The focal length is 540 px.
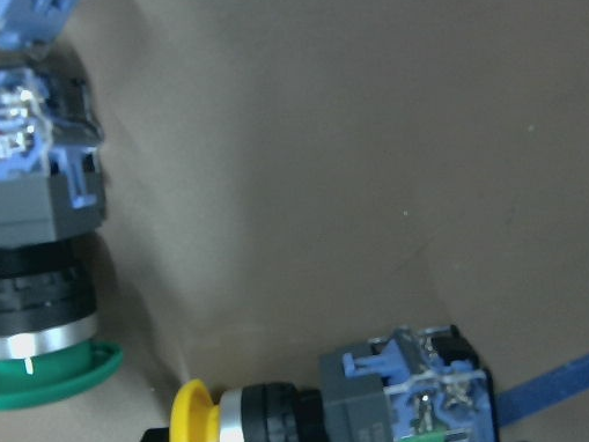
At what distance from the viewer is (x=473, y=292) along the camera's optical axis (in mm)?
150

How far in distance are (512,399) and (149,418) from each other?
10.8cm

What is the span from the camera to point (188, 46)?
5.59 inches

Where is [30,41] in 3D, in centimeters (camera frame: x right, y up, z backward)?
(-6.3, 4.3, -12.9)

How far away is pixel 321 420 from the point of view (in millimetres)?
129

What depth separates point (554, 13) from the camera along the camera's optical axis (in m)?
0.136

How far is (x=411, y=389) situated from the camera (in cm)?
12.4

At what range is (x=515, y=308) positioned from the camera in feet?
0.491

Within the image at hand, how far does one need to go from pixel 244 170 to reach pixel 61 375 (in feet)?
0.228

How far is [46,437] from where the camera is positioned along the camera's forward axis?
164mm

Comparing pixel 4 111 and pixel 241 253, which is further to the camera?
pixel 241 253

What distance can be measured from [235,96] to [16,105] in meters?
0.052

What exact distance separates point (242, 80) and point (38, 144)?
5.3cm

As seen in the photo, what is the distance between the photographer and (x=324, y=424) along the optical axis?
0.418ft

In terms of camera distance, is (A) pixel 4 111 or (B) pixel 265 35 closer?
(A) pixel 4 111

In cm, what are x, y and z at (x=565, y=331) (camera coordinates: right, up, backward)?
(7.6, -3.1, -15.0)

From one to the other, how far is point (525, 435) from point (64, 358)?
4.60 inches

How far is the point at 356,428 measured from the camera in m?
0.124

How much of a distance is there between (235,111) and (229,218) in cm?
2.9

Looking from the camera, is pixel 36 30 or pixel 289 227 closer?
pixel 36 30

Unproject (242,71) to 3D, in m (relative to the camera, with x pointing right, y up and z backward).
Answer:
(-0.014, 0.039, -0.142)
